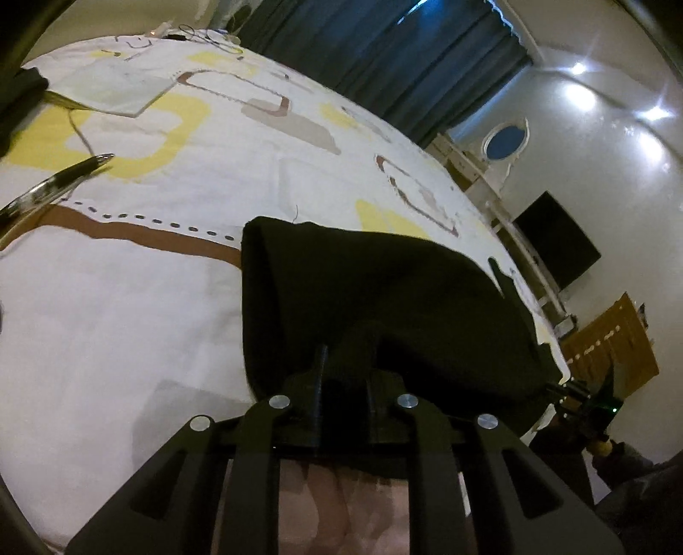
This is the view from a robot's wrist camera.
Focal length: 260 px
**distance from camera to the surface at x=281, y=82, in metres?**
The depth is 0.618 m.

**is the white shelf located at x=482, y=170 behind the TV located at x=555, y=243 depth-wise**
Yes.

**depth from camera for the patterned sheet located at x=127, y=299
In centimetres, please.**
9.5 cm, roughly.

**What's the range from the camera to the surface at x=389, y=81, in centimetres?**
I'd estimate 231.3 cm.

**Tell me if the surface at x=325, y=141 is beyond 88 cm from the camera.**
No.

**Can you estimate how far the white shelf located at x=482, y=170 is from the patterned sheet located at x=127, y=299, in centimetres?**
Around 323.0 cm, point to point.

